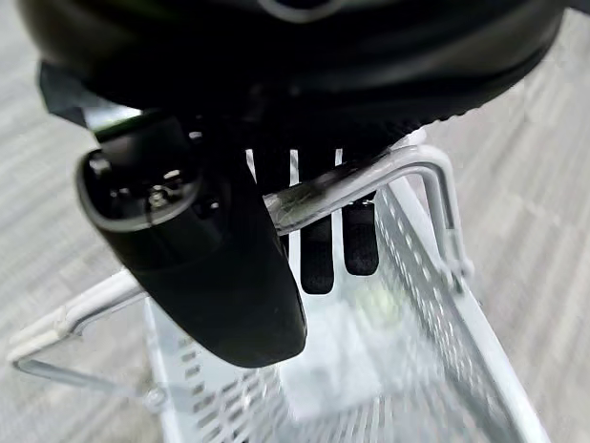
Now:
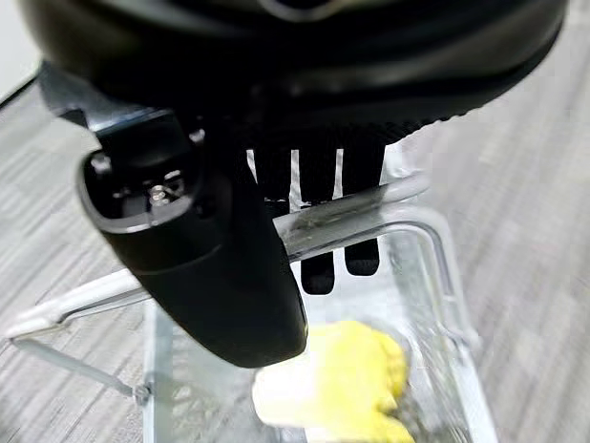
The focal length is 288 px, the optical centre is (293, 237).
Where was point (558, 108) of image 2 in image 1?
[481, 161]
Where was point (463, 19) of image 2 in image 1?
on the gripper
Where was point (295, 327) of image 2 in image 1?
on the gripper
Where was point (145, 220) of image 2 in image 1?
on the gripper
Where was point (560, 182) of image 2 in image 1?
[467, 224]
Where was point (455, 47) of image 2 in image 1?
on the gripper
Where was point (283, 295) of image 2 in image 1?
on the gripper
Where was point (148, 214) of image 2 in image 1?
on the gripper
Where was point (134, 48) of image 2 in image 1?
on the gripper
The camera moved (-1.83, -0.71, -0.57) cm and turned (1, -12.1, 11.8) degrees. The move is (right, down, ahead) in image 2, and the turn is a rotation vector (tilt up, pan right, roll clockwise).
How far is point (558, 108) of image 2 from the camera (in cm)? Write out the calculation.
In image 1: (481, 161)
Lens distortion: small
Corrected for the turn = (481, 161) rotated by (-1, 12.1, -11.8) degrees = (557, 103)
Parallax in y = 103 - 108 = -5 px, too small to triangulate
Depth by eye ≈ 78.1 cm
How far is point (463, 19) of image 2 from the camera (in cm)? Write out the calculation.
In image 1: it moves with the camera, so can't triangulate
Depth by eye ≈ 4.9 cm
